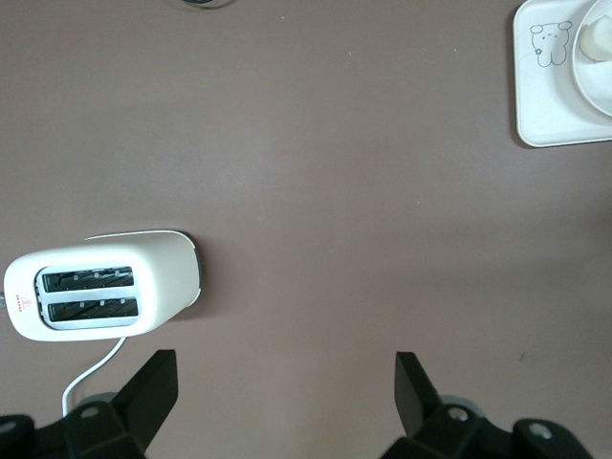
<question>i need the depth for point [157, 96]</question>
<answer>~61.6 cm.</answer>
<question>i need the depth for the tray at [536, 111]</question>
<answer>~57.3 cm.</answer>
<question>i need the depth for point [513, 389]</question>
<answer>~62.5 cm.</answer>
<question>i need the depth for point [182, 33]</question>
<answer>~60.3 cm.</answer>
<question>i need the depth for point [488, 90]</question>
<answer>~57.9 cm.</answer>
